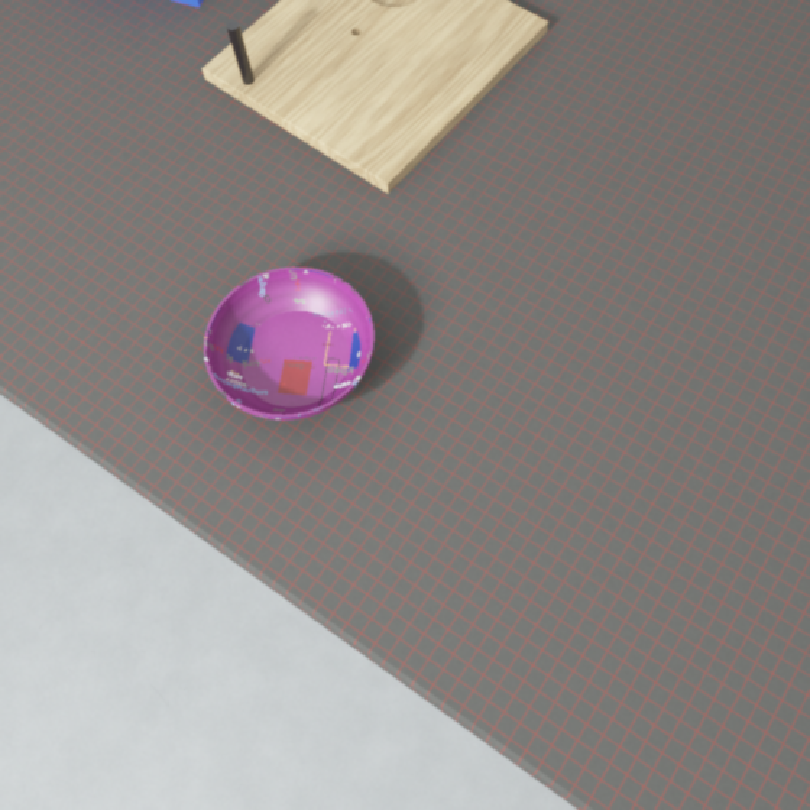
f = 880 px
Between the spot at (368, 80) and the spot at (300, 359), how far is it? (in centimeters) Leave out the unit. 20.1
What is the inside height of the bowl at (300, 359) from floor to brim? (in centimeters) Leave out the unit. 2.1
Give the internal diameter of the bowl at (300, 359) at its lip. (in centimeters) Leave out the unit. 8.8
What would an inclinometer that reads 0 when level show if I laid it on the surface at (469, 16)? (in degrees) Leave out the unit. 0
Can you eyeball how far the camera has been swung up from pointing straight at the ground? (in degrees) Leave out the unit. 25
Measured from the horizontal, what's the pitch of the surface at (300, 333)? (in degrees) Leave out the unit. 0
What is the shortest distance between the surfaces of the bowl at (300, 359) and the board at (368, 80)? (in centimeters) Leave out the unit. 8.1
